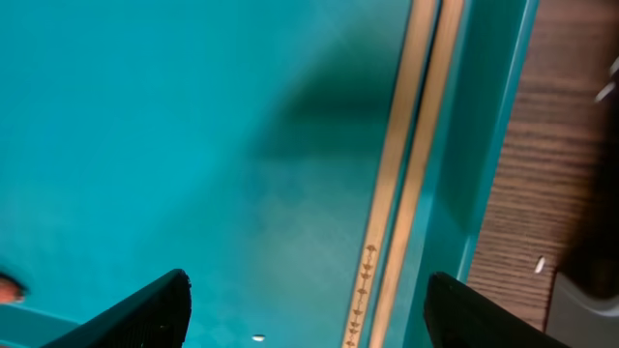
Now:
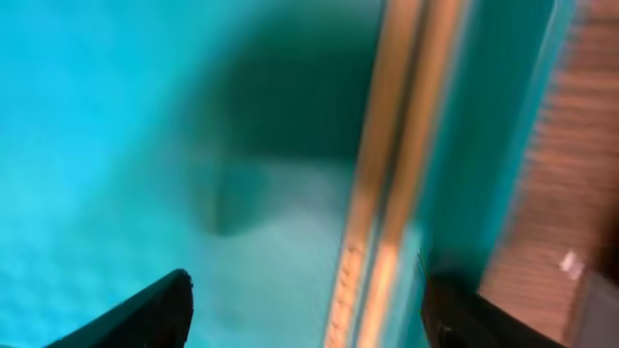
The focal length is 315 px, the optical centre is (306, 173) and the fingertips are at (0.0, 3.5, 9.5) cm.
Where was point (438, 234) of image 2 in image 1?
[437, 234]
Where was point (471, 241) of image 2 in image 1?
[459, 240]
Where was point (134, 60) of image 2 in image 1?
[217, 99]
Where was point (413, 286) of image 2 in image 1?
[418, 279]
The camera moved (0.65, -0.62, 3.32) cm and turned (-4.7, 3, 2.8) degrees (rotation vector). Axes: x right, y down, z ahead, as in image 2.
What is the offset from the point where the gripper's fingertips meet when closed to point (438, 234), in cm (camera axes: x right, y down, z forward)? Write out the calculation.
Match in image 1: (437, 234)
Lens distortion: small
Without the rotation = (437, 234) rotated by (4.7, -3, -2.8) degrees = (419, 201)
Shift in y = 201 - 234 = -33 px
Pixels from centre = 201 - 173 = 28 px
Depth = (focal length × move down - pixels from centre × move ahead) / shift = (315 × (-0.62) - 28 × 3.32) / (-33) = (-195.3 - 92.96) / (-33) = -288.26 / (-33) = 8.7 cm
Right of the camera = (x - centre x) × depth / focal length = (438 - 306) × 8.7 / 315 = 3.6 cm
Down from the camera = (y - centre y) × depth / focal length = (234 - 173) × 8.7 / 315 = 1.7 cm
Offset = (right, down, depth) - fingertips = (3.6, 1.7, 8.7) - (0.0, 3.5, 9.5) = (3.6, -1.8, -0.8) cm
Between the fingers? no
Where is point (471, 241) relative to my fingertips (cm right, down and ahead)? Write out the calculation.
Match in image 1: (459, 240)
Lens distortion: small
Without the rotation = (459, 240) rotated by (4.7, -3, -2.8) degrees = (440, 205)
Shift in y = 205 - 241 = -36 px
Pixels from centre = 205 - 173 = 32 px
Depth = (focal length × move down - pixels from centre × move ahead) / shift = (315 × (-0.62) - 32 × 3.32) / (-36) = (-195.3 - 106.24) / (-36) = -301.54 / (-36) = 8.4 cm
Right of the camera = (x - centre x) × depth / focal length = (471 - 306) × 8.4 / 315 = 4.4 cm
Down from the camera = (y - centre y) × depth / focal length = (241 - 173) × 8.4 / 315 = 1.8 cm
Offset = (right, down, depth) - fingertips = (4.4, 1.8, 8.4) - (0.0, 3.5, 9.5) = (4.4, -1.7, -1.1) cm
Between the fingers? no
